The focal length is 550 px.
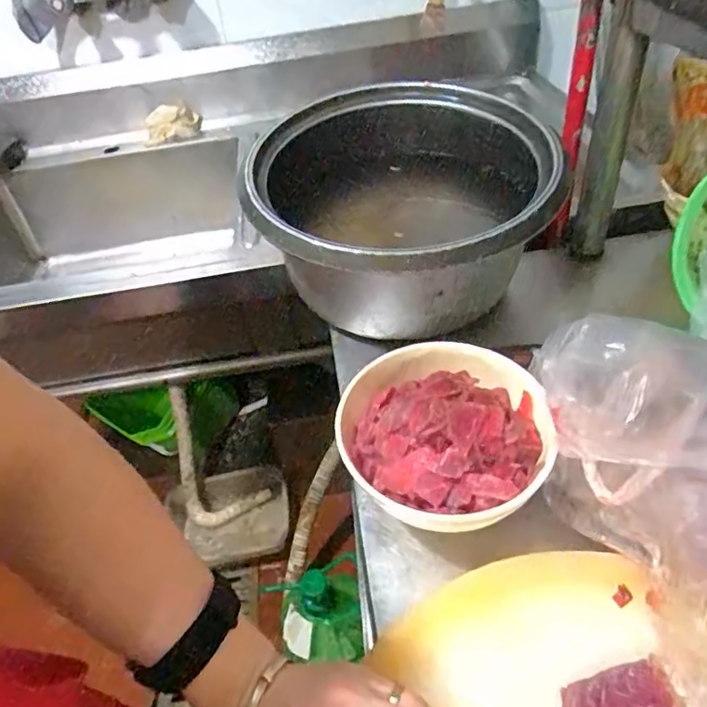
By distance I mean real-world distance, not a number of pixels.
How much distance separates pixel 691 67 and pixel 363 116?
1.166ft

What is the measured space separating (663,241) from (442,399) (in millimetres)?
472

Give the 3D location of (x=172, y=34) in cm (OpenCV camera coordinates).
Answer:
(-34.4, -60.5, 100.1)

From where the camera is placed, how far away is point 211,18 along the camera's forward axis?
3.249ft

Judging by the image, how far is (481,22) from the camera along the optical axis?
1.091 m

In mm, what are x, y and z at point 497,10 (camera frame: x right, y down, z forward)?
(279, -668, 1043)

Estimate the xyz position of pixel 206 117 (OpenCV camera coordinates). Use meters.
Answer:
(-0.293, -0.471, 1.062)

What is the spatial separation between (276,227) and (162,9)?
0.765 metres

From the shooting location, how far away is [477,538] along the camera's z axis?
451mm

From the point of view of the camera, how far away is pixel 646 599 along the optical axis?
0.363 meters

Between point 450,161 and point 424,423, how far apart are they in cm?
42.4

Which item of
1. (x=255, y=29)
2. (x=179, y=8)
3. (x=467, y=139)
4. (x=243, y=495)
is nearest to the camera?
(x=467, y=139)

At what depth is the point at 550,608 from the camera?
374 mm

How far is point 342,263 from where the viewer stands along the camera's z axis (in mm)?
467

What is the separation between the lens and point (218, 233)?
115.6 cm

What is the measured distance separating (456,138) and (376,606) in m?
0.520

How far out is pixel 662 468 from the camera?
341 mm

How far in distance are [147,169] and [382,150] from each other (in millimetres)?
600

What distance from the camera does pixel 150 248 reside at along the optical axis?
1.182 m

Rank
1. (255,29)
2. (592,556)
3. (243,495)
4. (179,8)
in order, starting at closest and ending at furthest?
(592,556) < (179,8) < (255,29) < (243,495)

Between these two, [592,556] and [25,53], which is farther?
[25,53]

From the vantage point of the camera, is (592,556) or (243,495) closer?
(592,556)
